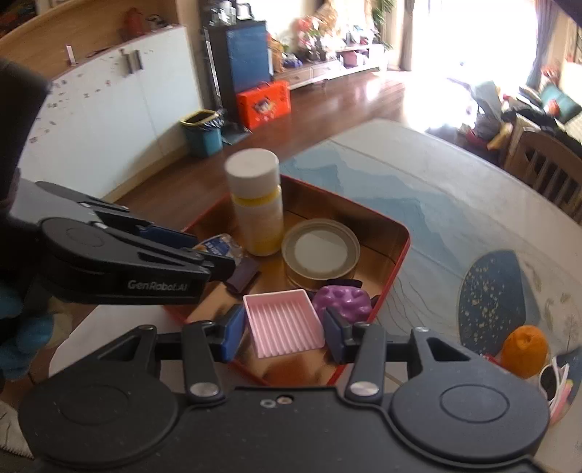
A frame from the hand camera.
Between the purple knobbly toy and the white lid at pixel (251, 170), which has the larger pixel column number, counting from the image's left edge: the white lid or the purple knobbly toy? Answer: the purple knobbly toy
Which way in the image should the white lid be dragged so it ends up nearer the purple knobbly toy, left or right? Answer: right
